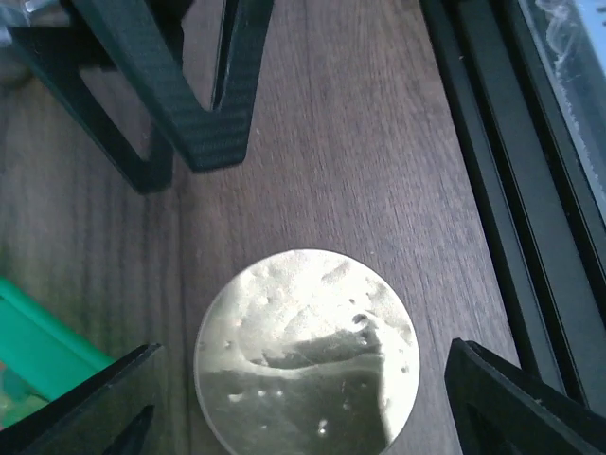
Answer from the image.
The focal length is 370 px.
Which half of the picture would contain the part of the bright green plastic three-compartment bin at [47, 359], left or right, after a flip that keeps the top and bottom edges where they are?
Right.
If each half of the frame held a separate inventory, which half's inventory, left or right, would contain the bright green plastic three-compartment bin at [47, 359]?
Left.
